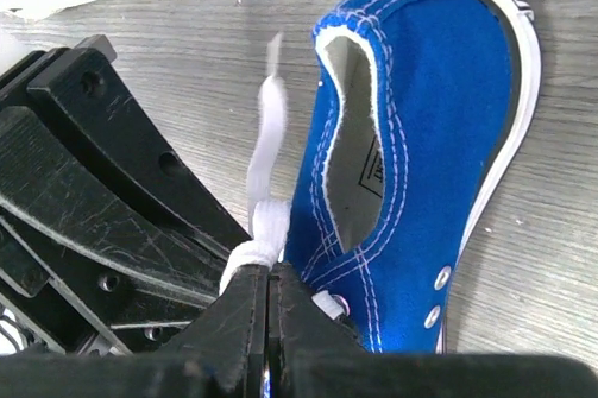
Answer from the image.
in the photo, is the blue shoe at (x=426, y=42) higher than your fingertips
Yes.

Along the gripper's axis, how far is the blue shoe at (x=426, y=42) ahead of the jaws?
The forward distance from the fingertips along the approach axis to the blue shoe at (x=426, y=42) is 1.1 inches.

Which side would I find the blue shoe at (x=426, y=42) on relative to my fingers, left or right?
Horizontally, the blue shoe at (x=426, y=42) is offset from the gripper to the right.

